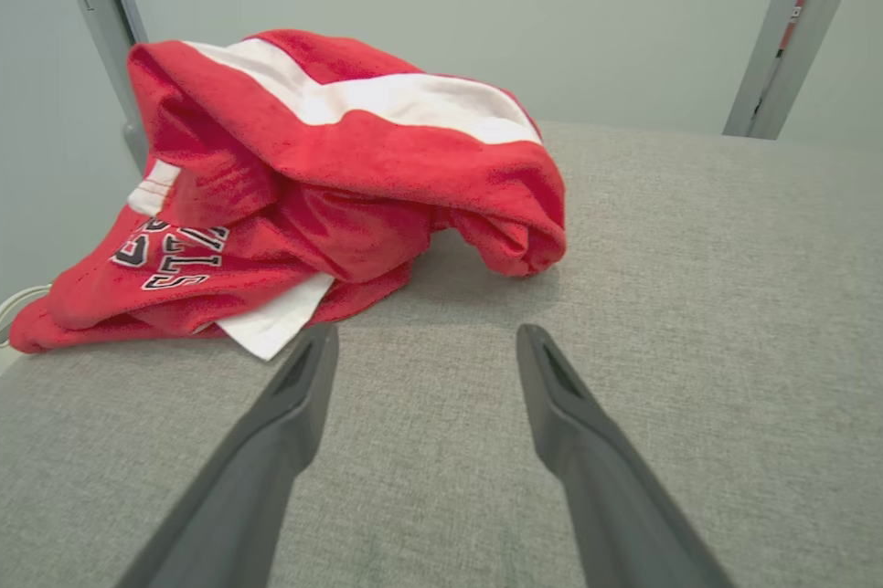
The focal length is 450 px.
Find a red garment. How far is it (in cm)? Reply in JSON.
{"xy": [333, 153], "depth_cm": 17.5}
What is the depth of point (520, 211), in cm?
18.1
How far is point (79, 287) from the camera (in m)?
0.207
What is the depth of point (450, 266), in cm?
24.7
